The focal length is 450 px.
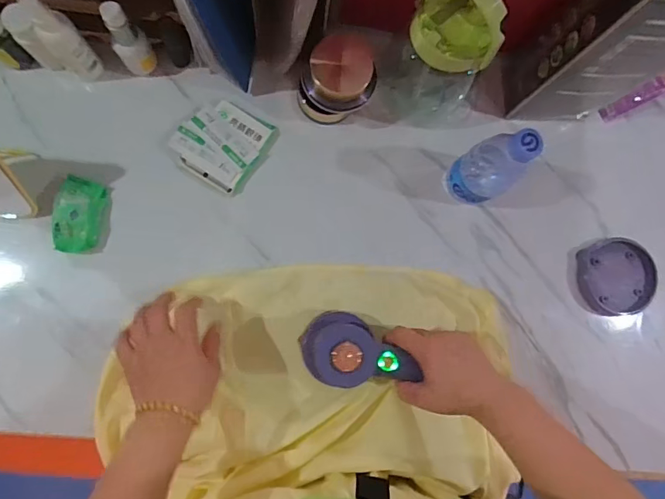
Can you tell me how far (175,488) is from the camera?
0.537 meters

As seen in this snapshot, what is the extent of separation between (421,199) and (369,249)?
0.093m

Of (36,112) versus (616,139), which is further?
(616,139)

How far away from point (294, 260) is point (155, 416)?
0.788 ft

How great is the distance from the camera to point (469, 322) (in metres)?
0.572

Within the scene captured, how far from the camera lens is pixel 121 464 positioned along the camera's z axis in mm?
368

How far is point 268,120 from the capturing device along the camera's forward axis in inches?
22.58

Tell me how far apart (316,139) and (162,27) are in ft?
0.709

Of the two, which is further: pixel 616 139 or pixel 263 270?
pixel 616 139

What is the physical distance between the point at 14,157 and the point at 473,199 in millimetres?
547

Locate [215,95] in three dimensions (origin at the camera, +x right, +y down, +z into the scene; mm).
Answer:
(-148, -195, 573)

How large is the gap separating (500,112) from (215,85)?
37.9 centimetres

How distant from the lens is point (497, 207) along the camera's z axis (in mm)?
600

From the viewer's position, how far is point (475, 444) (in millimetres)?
547

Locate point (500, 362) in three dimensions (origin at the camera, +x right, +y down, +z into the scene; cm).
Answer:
(19.6, 13.1, 52.8)

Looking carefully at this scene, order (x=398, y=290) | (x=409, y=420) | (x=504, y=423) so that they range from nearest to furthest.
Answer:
1. (x=504, y=423)
2. (x=409, y=420)
3. (x=398, y=290)

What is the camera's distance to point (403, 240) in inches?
23.24

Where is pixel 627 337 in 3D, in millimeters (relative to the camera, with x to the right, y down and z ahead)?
(402, 120, 616)

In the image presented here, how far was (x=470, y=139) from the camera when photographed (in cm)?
60.0

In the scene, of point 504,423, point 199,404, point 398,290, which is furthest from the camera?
point 398,290

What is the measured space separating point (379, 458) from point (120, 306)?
1.168 ft

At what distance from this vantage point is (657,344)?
62.0cm

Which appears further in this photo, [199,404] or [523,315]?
[523,315]
